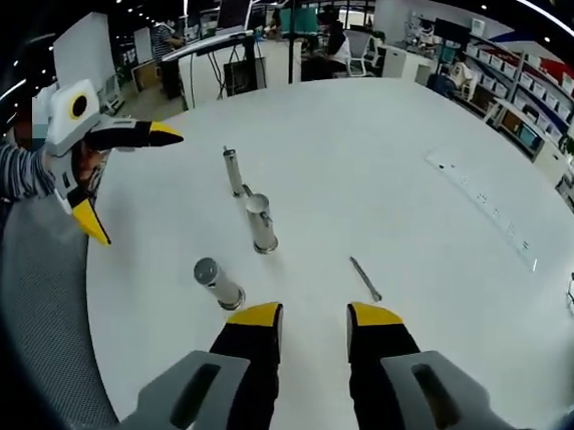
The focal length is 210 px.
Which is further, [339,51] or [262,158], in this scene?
[339,51]

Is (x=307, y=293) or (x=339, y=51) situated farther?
(x=339, y=51)

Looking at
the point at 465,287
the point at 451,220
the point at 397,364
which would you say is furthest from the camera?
the point at 451,220

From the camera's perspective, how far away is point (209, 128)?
38.5 centimetres

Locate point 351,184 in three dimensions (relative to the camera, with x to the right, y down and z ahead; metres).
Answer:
(0.085, -0.040, 0.270)

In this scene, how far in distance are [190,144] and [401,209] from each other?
36.5 cm

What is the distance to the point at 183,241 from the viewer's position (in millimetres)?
222

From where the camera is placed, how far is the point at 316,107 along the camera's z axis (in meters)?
0.43

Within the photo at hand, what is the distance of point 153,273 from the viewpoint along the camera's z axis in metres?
0.20

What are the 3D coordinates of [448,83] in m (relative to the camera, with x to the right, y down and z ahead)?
(2.665, -2.233, 2.277)

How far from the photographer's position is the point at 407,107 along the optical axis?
0.47 m

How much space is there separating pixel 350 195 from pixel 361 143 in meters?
0.14

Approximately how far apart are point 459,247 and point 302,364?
0.23m

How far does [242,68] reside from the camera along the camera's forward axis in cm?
202.1

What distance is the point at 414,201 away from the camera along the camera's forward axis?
0.816 feet

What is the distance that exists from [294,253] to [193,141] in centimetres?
29.4

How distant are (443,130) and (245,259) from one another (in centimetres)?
53.4

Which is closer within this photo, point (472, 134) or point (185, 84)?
point (472, 134)

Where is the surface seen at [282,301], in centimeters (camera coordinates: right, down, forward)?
(-0.5, 7.7, 18.0)

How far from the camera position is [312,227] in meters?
0.23

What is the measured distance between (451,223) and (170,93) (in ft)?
12.67

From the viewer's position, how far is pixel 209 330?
6.38 inches

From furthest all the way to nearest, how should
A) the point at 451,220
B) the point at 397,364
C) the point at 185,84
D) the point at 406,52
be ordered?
the point at 406,52 → the point at 185,84 → the point at 451,220 → the point at 397,364
